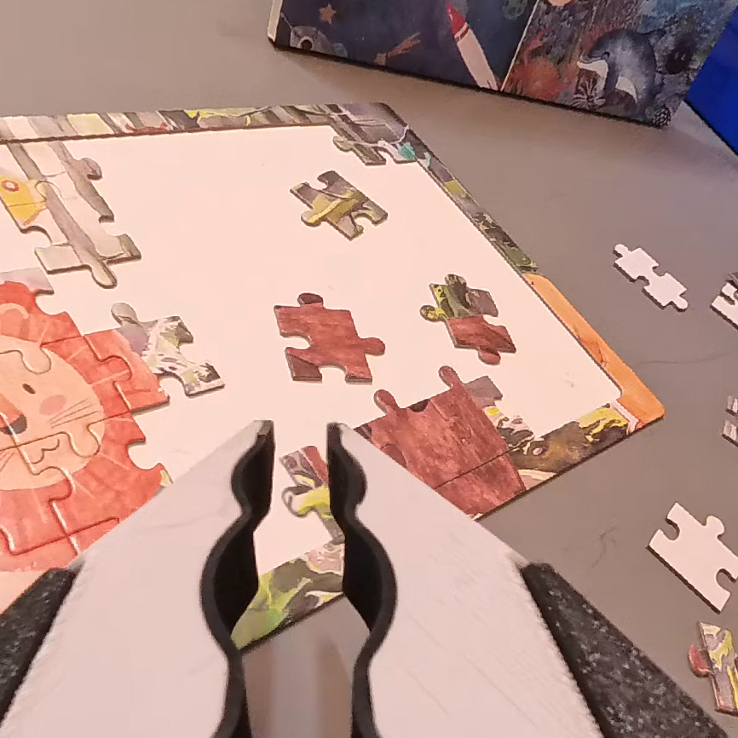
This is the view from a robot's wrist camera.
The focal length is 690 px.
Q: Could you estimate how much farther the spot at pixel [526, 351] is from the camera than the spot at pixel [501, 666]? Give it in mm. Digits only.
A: 228
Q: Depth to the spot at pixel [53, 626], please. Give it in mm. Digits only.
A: 77
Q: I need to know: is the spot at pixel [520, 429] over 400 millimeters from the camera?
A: No
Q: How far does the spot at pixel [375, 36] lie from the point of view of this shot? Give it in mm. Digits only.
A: 408
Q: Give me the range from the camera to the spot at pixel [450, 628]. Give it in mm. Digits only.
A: 81
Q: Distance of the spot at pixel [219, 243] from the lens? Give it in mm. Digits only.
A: 270
